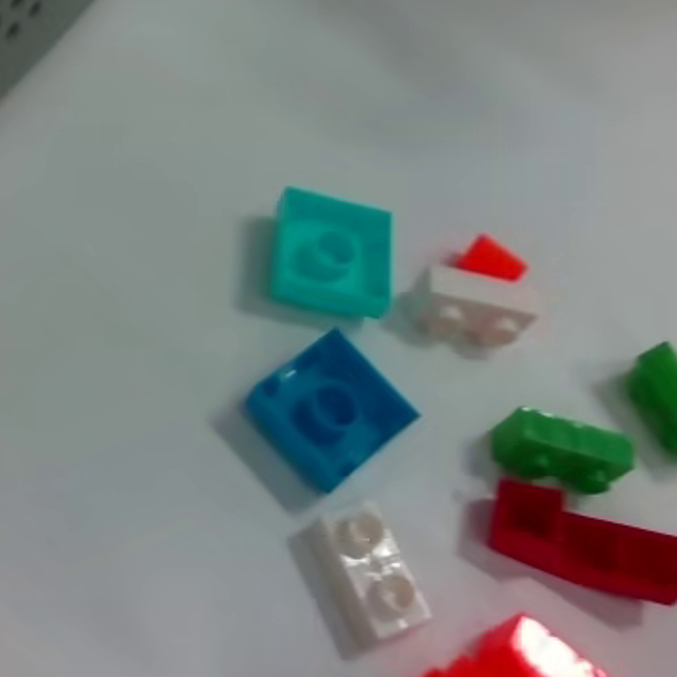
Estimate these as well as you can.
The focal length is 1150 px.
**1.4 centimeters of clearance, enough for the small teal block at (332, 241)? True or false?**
false

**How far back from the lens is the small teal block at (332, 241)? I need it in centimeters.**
around 32.0 centimeters

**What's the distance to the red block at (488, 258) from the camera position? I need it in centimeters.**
around 32.5 centimeters

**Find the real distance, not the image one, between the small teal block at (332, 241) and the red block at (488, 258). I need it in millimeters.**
around 45 millimeters

